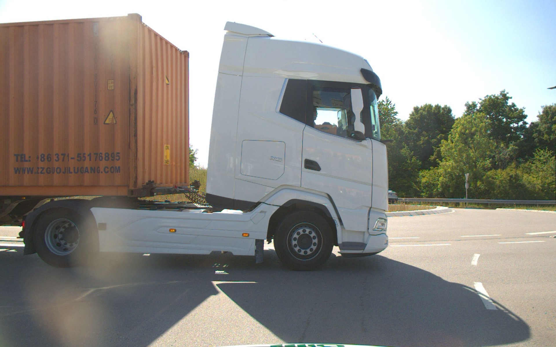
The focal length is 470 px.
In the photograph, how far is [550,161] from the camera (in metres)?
46.6

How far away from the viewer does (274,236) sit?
7542mm

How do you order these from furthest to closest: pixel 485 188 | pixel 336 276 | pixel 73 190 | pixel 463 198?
pixel 485 188 → pixel 463 198 → pixel 73 190 → pixel 336 276

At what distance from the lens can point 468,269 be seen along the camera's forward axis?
308 inches

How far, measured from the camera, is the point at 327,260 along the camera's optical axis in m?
8.58

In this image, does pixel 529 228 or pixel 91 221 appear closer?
pixel 91 221

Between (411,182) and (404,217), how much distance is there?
114 feet

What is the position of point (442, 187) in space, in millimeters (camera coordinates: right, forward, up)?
(15871, 46469, -1581)

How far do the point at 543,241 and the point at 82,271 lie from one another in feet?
34.8

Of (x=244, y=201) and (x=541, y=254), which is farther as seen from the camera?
(x=541, y=254)

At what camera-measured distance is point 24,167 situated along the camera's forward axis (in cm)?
795

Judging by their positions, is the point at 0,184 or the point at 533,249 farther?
the point at 533,249

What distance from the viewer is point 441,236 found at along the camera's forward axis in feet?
40.8

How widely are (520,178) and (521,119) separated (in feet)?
63.0

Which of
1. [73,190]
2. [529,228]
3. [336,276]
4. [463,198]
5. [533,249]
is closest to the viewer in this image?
[336,276]

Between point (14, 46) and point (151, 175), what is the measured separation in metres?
3.12

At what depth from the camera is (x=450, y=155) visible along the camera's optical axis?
4602 centimetres

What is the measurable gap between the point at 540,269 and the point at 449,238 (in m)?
4.22

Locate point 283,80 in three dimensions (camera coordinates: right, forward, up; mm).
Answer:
(18, 7620, 1409)

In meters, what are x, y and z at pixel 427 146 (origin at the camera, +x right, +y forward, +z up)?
(20.16, 64.84, 3.19)

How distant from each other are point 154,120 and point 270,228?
3386mm

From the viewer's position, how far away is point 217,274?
737 centimetres

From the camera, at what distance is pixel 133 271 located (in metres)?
7.48
